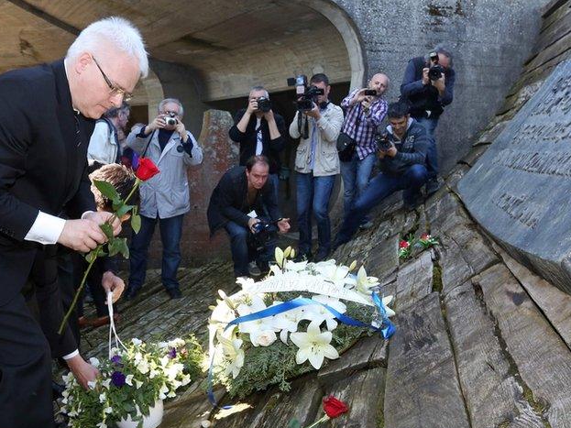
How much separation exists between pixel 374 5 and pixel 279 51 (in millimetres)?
2990

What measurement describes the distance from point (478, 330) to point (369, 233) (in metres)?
3.46

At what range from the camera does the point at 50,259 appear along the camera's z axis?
9.33ft

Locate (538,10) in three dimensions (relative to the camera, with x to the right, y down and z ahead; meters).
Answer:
(3.34, -2.69, 6.77)

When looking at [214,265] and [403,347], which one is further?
[214,265]

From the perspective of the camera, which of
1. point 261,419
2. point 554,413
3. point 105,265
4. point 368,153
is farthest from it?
point 368,153

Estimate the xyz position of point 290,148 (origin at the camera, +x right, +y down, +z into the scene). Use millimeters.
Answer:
(121, -1536, 12621)

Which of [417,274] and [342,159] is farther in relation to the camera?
[342,159]

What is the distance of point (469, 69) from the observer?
6694mm

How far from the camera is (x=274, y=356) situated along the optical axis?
240 cm

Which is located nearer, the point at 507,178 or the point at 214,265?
the point at 507,178

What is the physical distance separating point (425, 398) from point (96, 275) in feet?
13.0

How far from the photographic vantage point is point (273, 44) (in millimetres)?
9286

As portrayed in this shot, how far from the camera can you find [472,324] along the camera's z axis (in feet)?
7.13

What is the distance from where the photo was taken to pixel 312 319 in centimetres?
236

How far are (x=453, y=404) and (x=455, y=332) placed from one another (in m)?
0.52

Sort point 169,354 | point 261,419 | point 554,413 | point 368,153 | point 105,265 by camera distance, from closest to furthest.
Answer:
point 554,413, point 261,419, point 169,354, point 105,265, point 368,153

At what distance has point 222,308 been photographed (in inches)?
108

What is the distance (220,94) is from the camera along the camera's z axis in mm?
11335

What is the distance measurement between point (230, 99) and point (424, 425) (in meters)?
10.4

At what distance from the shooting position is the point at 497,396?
5.39 ft

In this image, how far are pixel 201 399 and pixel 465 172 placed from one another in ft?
11.7

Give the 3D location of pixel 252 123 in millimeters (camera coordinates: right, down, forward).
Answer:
(-363, -1019, 6033)
